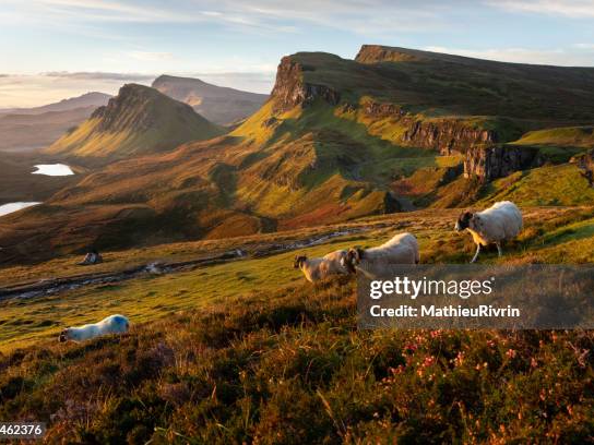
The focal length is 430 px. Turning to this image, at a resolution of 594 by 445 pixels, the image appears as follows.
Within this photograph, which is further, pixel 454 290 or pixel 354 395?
pixel 454 290

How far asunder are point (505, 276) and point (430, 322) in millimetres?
2868

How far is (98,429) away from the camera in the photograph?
23.8ft

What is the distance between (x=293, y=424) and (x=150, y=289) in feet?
158

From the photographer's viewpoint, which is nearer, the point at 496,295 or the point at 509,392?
the point at 509,392

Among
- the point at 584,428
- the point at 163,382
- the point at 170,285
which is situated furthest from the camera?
the point at 170,285

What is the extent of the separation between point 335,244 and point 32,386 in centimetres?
4134

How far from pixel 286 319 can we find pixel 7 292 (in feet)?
229

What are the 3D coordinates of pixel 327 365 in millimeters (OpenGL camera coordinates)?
(539, -2581, -7714)

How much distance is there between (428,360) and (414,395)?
0.73m

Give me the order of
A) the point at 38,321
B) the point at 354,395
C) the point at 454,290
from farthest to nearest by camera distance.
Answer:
the point at 38,321 > the point at 454,290 > the point at 354,395

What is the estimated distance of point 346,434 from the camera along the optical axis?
5.79m

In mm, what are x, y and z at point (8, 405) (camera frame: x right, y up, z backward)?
(-6368, -4038, -9475)

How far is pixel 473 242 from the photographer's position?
20812mm

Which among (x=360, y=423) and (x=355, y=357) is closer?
(x=360, y=423)

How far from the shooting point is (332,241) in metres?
56.6

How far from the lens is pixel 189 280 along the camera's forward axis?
50778 mm

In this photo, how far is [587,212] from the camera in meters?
21.8

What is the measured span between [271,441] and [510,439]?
10.1 ft

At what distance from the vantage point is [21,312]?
49.3 m

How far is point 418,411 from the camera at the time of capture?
617cm

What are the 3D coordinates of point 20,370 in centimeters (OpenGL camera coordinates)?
(-793, -425, -1232)

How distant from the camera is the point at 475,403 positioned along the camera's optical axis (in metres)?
6.08
